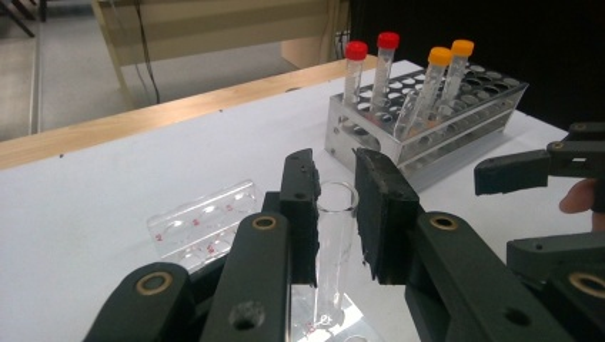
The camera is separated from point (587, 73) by 0.852 m.
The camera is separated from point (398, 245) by 0.081 m.
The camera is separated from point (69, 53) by 2.346 m.
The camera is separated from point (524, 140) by 0.421 m.
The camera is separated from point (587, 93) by 0.865 m.
